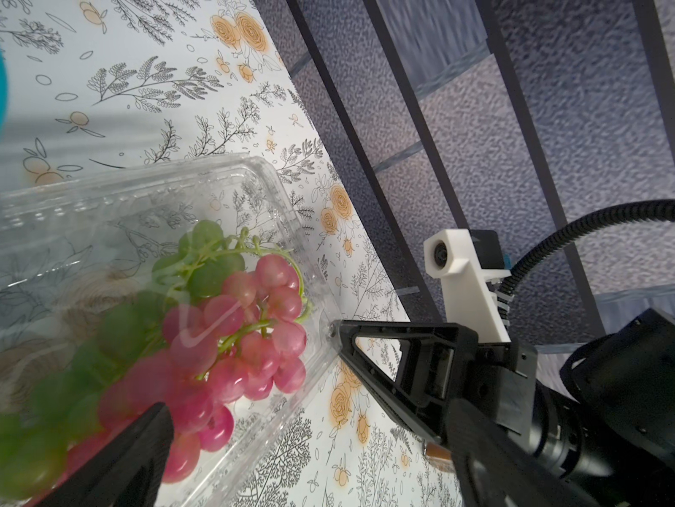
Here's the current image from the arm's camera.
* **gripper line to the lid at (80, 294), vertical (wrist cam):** up by 0.4 centimetres
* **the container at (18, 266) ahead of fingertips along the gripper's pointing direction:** 5.2 centimetres
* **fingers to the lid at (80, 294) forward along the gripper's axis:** 5.8 centimetres
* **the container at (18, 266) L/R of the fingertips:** left
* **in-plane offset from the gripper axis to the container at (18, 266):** left by 13.2 centimetres, up by 2.3 centimetres
